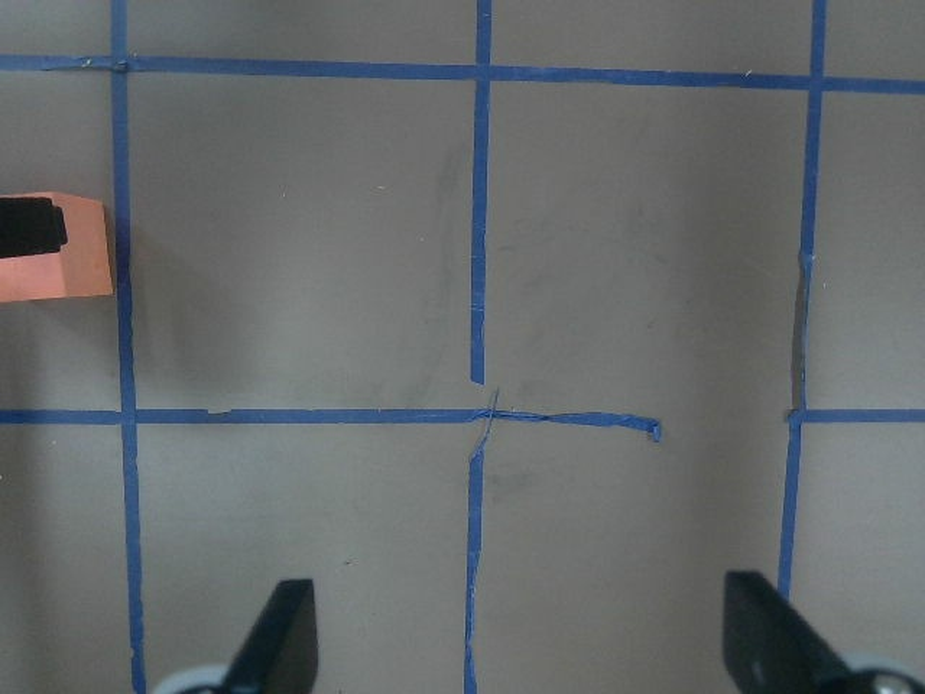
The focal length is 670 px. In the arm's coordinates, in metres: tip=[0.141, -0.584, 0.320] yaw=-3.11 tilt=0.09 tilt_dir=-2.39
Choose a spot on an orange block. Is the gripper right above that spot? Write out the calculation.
Orange block: at (78, 271)
Going straight down, the gripper lands at: (456, 410)
Gap right in the picture: about -0.234 m
Gap up in the picture: about 0.101 m
Picture right, in the arm's axes = (cos(yaw), sin(yaw)) = (cos(-3.11), sin(-3.11)) = (-1.000, -0.032)
Picture up, in the arm's axes = (-sin(yaw), cos(yaw)) = (0.032, -1.000)
Move = gap right * picture right + gap up * picture up = -0.234 * (-1.000, -0.032) + 0.101 * (0.032, -1.000) = (0.237, -0.094) m
Target = tip + move = (0.141, -0.584) + (0.237, -0.094) = (0.378, -0.678) m
Distance to move = sqrt(0.237^2 + (-0.094)^2) = 0.255 m
Lined up (within 0.02 m)? 0.255 >= 0.02, so no
